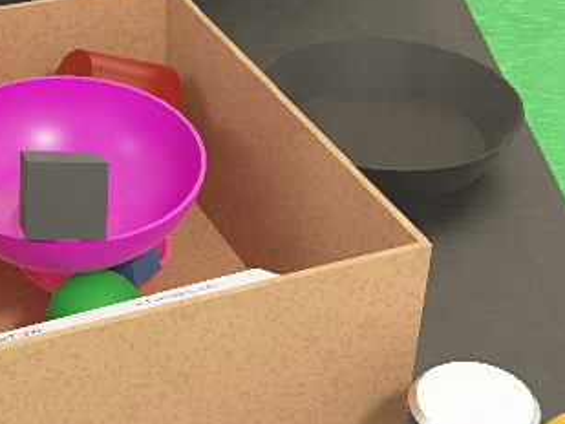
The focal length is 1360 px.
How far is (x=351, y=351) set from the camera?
32.23 inches

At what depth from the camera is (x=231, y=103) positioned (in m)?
1.017

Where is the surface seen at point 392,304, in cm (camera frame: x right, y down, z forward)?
(6.5, 5.5, 81.2)

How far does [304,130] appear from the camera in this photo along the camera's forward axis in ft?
2.994

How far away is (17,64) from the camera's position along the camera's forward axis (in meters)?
1.065

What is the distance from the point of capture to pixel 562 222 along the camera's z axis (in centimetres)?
114.5

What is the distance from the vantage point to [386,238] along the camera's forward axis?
2.751 ft

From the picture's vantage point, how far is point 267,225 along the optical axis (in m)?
1.001

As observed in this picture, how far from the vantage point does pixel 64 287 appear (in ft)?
2.907

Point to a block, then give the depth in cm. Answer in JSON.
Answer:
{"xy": [63, 196], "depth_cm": 83.0}

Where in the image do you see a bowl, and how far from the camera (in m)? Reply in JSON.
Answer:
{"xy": [64, 121], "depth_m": 0.990}
